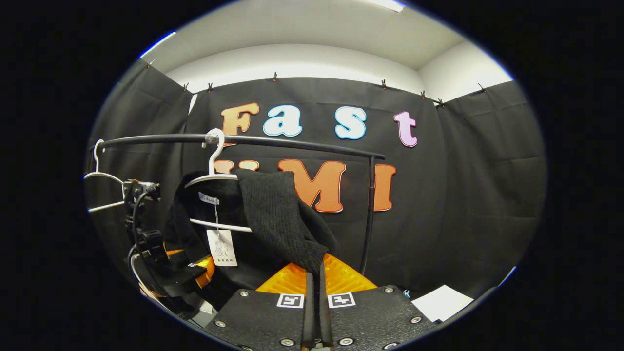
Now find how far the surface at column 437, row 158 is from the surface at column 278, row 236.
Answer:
125.1 cm
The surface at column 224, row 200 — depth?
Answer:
26.7 cm
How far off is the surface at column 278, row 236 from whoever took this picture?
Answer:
12.4 cm
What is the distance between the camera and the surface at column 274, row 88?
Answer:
94.0 cm
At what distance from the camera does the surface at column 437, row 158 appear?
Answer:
88.7 cm
